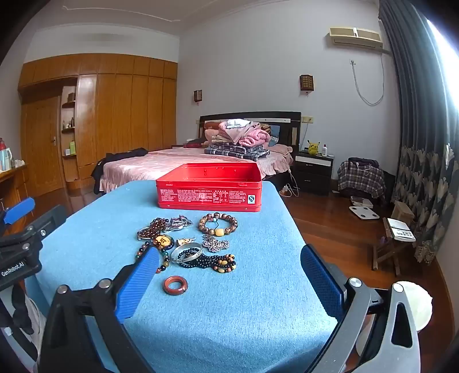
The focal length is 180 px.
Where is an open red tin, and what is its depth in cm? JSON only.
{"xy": [209, 186], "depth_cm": 37.1}
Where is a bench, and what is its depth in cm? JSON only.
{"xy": [229, 330], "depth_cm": 13.3}
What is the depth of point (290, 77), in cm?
205.3
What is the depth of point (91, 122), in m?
2.193
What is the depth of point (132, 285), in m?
0.068
